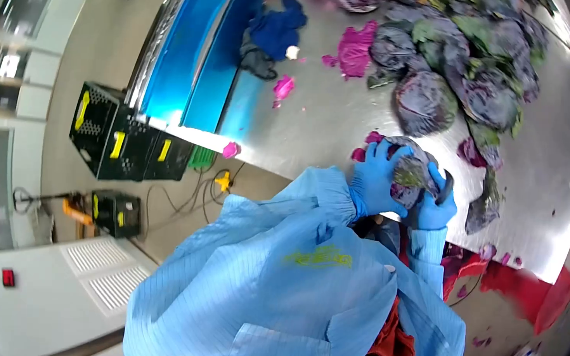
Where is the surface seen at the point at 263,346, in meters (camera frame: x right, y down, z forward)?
(-0.011, 0.122, 0.140)

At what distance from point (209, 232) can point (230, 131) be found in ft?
1.491

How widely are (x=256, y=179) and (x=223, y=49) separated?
1.178m

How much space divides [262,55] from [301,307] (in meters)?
0.638

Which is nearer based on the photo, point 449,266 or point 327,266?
point 327,266

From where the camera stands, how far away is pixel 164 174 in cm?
120.3

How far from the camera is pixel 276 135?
0.627 meters

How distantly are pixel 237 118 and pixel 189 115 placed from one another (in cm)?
14.1

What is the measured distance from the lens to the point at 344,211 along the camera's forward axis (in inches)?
15.32

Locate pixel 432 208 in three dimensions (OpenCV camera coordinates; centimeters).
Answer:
(26.5, 5.7, 36.6)

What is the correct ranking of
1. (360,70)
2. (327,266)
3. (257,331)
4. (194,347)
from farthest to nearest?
(360,70), (327,266), (257,331), (194,347)

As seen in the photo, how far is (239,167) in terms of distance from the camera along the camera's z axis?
4.917 ft

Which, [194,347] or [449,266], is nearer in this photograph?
[194,347]

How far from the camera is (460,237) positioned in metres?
0.466

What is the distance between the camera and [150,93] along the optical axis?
57.9cm

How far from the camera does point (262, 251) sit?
21.0 cm

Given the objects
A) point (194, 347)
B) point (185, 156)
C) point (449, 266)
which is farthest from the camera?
point (185, 156)

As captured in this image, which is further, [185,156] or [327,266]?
[185,156]

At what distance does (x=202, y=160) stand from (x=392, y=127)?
48.20 inches

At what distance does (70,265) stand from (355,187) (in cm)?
191.8

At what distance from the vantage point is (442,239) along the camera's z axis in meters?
0.358

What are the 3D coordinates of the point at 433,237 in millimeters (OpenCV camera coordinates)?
(269, 108, 360)

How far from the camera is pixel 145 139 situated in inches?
38.67
